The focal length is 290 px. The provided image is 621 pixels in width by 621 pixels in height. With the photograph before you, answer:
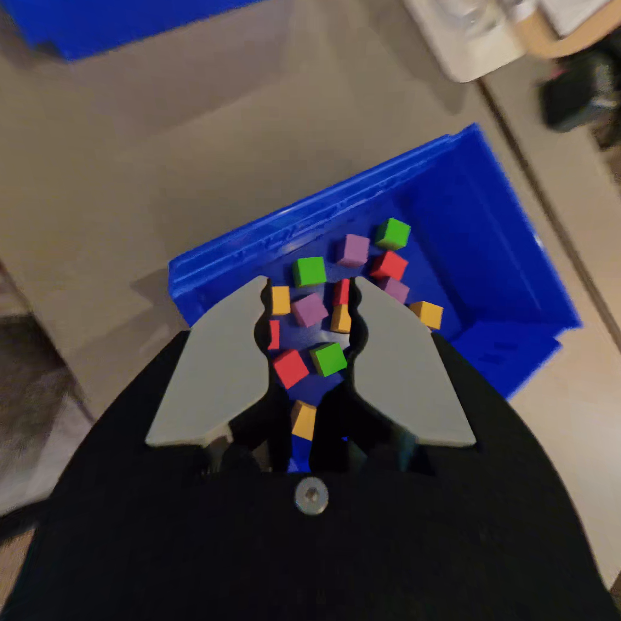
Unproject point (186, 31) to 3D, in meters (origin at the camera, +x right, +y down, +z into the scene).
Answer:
(-0.127, -0.287, 0.281)

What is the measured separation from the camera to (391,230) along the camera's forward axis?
0.299 metres

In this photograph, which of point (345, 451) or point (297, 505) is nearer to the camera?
point (297, 505)

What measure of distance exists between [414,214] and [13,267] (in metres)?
0.389

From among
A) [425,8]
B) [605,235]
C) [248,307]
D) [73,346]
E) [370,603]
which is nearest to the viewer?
[370,603]

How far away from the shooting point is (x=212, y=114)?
0.929 feet

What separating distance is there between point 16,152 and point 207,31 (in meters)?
0.218

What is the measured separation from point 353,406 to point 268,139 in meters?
0.311

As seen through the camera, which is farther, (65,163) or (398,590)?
(65,163)

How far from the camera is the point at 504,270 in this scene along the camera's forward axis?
0.954 ft

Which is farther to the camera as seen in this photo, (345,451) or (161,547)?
(345,451)

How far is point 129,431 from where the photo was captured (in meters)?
0.065

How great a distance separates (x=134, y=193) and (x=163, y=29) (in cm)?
17.2

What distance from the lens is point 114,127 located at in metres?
0.257

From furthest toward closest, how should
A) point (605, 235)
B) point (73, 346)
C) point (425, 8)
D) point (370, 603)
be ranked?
1. point (605, 235)
2. point (425, 8)
3. point (73, 346)
4. point (370, 603)

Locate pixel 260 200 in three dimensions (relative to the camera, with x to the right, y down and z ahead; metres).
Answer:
(-0.051, -0.115, 0.290)

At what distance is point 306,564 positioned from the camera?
1.72 inches

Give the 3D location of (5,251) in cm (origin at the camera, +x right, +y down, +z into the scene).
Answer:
(-24.5, -4.8, 22.9)

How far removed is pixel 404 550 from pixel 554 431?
46.3 centimetres

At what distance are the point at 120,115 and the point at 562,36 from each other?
0.437 meters

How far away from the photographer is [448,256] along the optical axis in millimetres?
335

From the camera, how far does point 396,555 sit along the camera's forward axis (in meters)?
0.045

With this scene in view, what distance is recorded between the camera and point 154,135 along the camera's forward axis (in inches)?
10.48
